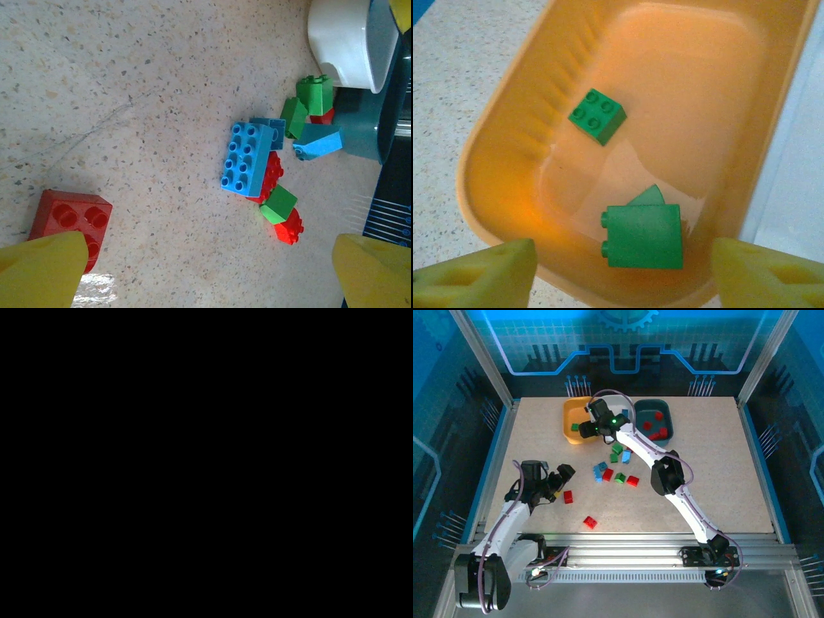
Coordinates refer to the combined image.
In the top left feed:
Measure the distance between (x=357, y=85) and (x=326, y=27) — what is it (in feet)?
0.322

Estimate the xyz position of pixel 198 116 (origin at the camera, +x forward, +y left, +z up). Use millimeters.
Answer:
(201, 5, 30)

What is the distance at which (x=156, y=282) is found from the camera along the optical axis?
7.77 inches

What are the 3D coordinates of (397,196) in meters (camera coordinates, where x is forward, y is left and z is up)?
(0.753, -0.584, -0.131)

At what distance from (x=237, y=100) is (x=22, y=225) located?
0.184 m

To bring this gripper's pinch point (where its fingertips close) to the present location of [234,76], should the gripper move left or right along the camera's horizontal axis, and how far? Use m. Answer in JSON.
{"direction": "right", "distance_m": 0.025}

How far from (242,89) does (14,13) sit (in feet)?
0.563

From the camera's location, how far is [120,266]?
171 mm

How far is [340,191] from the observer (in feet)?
1.633

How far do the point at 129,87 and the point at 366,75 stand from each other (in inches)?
10.91

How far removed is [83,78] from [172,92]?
61 millimetres

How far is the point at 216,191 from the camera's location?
0.759 ft

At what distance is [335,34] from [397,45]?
0.545ft

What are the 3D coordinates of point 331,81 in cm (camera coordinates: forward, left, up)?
(29.9, -15.2, 8.7)

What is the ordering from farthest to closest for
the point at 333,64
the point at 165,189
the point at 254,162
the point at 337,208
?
the point at 337,208, the point at 333,64, the point at 254,162, the point at 165,189

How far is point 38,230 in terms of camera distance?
4.86 inches

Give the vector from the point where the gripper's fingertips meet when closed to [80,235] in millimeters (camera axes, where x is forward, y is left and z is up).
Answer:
(-2, 47, 4)

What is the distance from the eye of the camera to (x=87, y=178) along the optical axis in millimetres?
147

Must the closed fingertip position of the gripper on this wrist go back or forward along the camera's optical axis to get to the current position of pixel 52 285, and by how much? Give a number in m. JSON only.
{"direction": "back", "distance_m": 0.018}

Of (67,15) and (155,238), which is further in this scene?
(155,238)

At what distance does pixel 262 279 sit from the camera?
32.3 cm

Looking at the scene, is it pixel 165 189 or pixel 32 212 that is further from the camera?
pixel 165 189

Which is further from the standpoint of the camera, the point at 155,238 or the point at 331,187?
the point at 331,187

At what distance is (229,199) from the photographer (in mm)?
246

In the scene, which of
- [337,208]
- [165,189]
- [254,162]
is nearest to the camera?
[165,189]

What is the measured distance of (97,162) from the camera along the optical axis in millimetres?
150

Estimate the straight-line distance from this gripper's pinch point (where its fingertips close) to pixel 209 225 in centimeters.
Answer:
14.2
